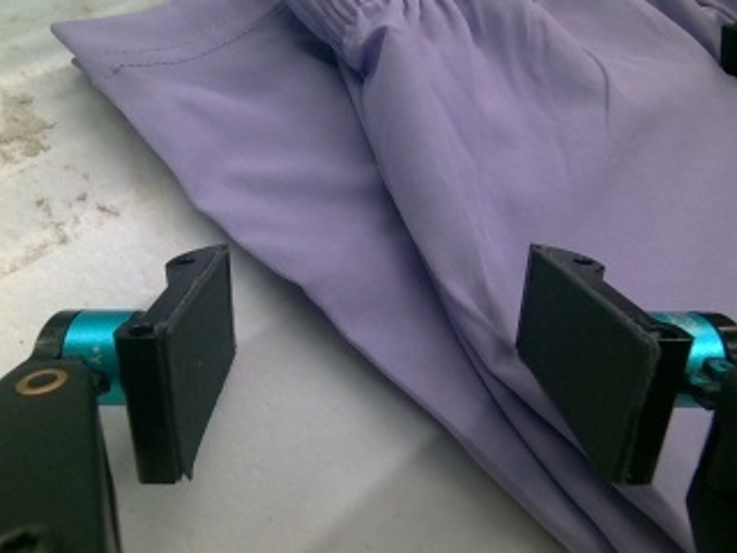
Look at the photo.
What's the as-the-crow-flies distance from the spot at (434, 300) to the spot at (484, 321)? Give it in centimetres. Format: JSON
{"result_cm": 1.2}
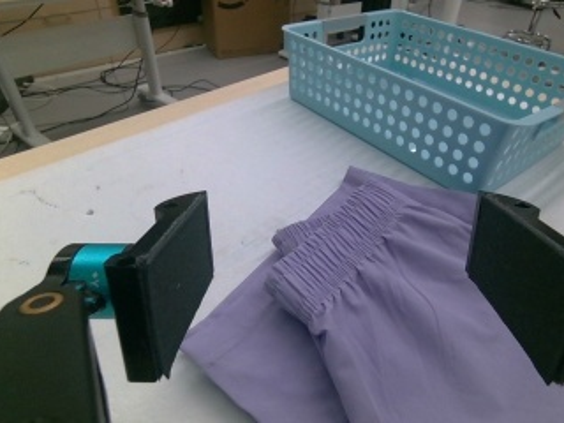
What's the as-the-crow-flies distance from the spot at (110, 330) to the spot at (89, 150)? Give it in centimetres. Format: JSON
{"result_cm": 21.8}
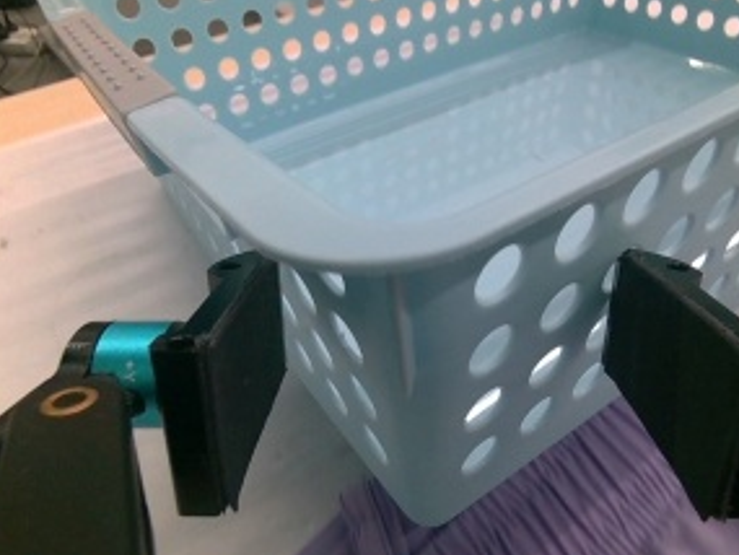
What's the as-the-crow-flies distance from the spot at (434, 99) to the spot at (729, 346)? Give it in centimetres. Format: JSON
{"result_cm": 24.8}
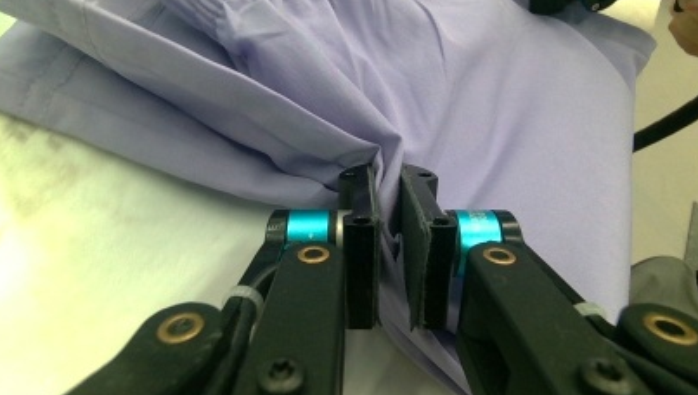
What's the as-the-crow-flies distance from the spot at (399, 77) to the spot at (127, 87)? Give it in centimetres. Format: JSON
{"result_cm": 9.6}
